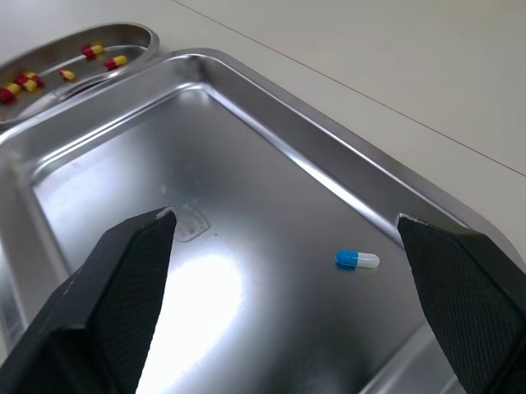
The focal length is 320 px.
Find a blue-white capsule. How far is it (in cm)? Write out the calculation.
Pixel: (348, 258)
Endpoints: (335, 259), (378, 259)
Span in the image = 378 - 335 = 43 px
Real span ≈ 2.4 cm
Distance from the camera = focal length × real span / span in the image = 320 × 2.4 / 43 = 17.9 cm
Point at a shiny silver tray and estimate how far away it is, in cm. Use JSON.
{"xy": [292, 178], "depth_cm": 21.5}
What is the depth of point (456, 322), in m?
0.07
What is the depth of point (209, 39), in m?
0.33
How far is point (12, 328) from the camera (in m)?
0.15
